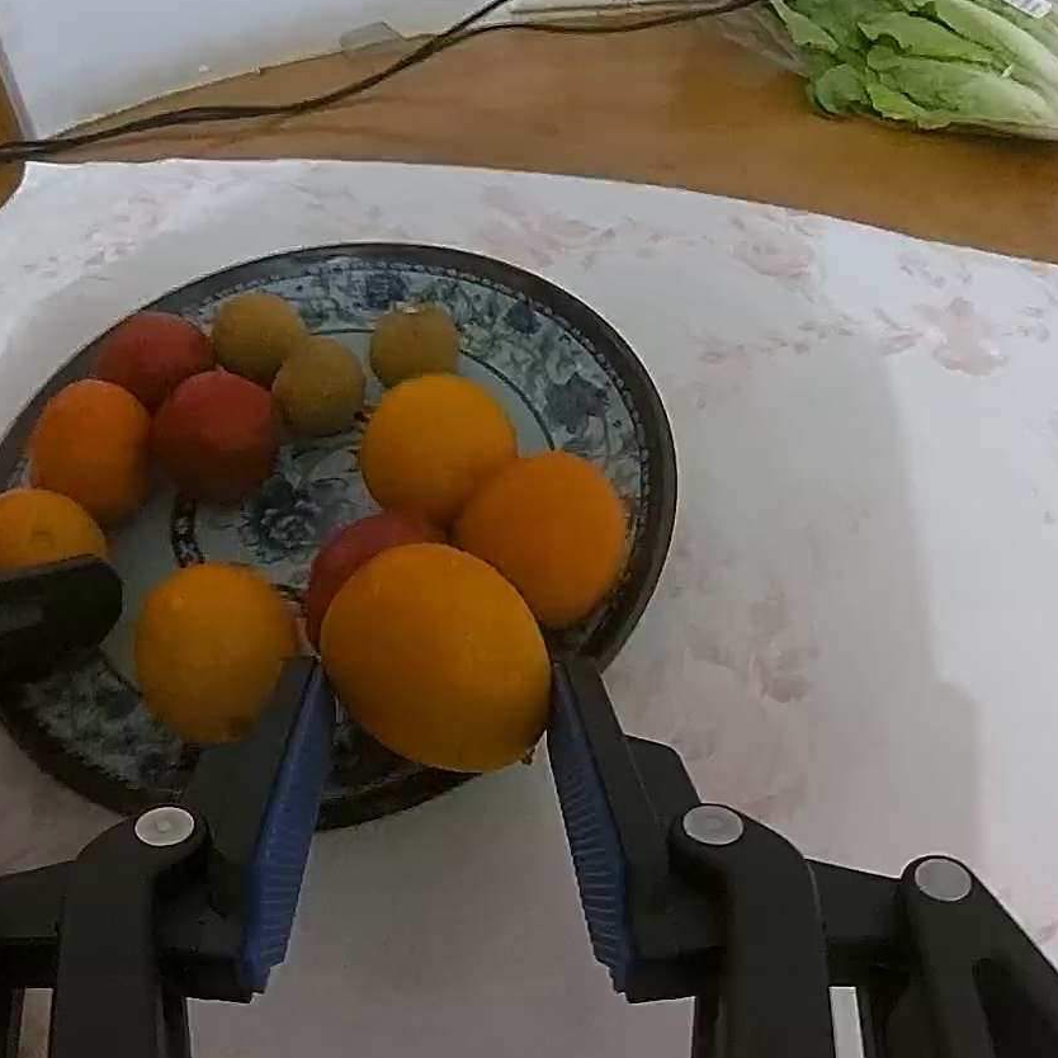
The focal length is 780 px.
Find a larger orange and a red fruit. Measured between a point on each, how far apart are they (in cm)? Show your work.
Larger orange: at (431, 653), depth: about 11.0 cm
Red fruit: at (221, 424), depth: about 17.3 cm
Offset across the image: about 6.1 cm
Depth offset = 17.3 - 11.0 = 6.3 cm
Straight-line distance = sqrt(offset across the image^2 + depth offset^2) = sqrt(6.1^2 + 6.3^2) = 8.8 cm
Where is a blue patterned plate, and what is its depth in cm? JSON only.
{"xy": [572, 390], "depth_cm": 19.5}
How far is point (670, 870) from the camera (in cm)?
7.2
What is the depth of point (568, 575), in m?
0.13
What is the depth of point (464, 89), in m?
0.38
